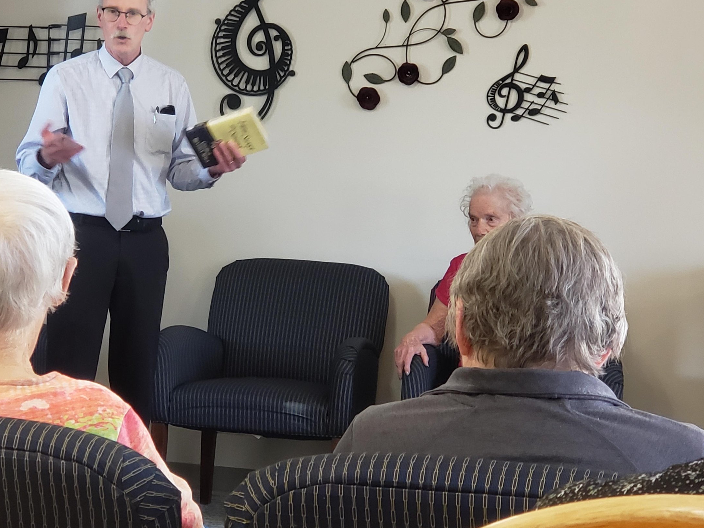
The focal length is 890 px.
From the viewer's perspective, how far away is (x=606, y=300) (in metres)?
1.34

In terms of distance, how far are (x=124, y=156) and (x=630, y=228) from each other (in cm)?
189

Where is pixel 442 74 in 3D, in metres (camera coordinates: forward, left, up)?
(3.55, -0.36, 0.75)

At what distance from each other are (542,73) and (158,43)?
1.60m

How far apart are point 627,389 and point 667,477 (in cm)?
299

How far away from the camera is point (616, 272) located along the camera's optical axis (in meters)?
1.37

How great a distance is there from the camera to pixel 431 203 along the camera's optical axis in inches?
141

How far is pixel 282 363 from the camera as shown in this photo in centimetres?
351

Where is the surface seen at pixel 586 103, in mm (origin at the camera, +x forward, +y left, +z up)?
(3430, -899, 616)

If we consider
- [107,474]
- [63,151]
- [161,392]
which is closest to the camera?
[107,474]

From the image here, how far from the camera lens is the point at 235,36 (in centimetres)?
371

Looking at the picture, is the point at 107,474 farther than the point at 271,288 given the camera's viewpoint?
No

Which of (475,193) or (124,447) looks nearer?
(124,447)

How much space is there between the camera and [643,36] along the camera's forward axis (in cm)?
337

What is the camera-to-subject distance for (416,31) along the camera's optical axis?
11.7ft

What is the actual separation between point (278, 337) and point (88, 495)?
8.44ft

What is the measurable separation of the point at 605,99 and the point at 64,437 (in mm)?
2883

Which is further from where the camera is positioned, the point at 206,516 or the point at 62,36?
the point at 62,36

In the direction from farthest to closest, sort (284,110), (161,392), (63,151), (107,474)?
1. (284,110)
2. (161,392)
3. (63,151)
4. (107,474)

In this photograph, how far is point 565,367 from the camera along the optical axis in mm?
1314

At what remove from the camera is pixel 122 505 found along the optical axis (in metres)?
0.95

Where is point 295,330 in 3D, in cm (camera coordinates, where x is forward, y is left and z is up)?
(353, 23, -26)

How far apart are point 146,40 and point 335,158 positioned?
0.96 metres
